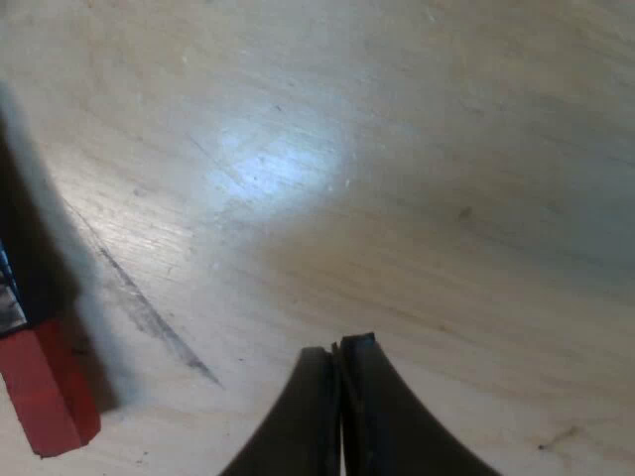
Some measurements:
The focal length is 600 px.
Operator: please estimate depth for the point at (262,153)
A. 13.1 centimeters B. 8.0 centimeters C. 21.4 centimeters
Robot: C
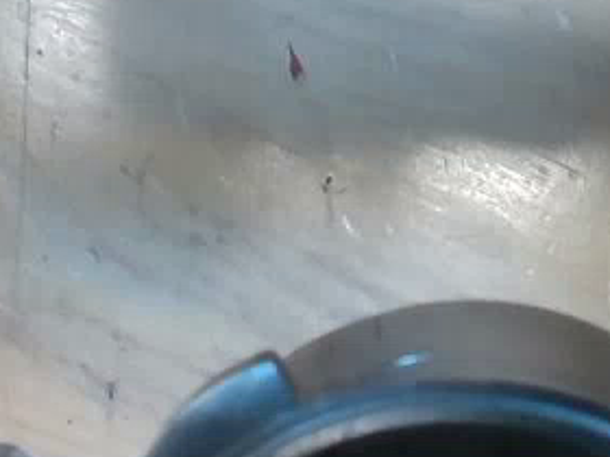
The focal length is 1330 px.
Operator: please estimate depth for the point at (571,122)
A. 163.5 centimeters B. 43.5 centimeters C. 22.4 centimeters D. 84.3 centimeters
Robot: C
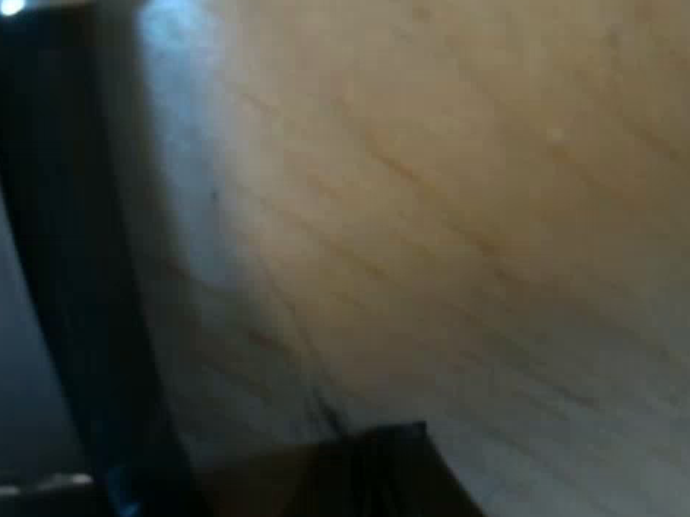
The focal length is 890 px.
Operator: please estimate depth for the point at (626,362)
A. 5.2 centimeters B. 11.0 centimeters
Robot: B
